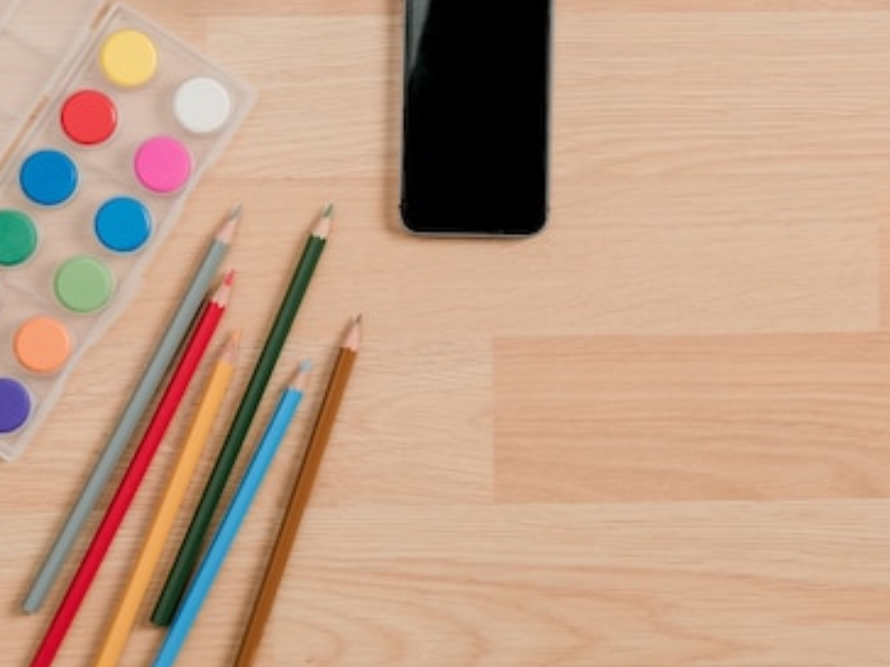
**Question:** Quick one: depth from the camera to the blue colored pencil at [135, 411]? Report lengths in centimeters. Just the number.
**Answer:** 92.8

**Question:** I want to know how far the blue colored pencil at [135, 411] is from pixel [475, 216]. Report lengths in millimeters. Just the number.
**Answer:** 152

